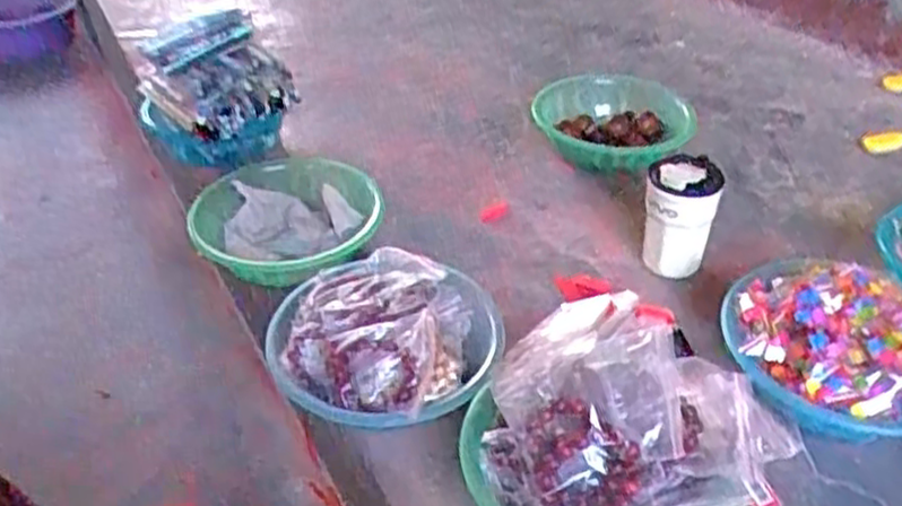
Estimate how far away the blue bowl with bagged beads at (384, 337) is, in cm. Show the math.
Endpoints: (265, 337), (505, 337)
Actual span ≈ 25.2 cm
Span in the image = 505 − 265 = 240 px
Focal length ≈ 820 px
Distance from the camera = focal length × actual span / span in the image = 820 × 25.2 / 240 = 86.1 cm
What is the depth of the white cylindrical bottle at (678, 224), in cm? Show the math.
Endpoints: (687, 153), (677, 279)
Actual span ≈ 15.2 cm
Span in the image = √((687 − 677)² + (279 − 153)²) = 126 px
Distance from the camera = focal length × actual span / span in the image = 820 × 15.2 / 126 = 98.9 cm
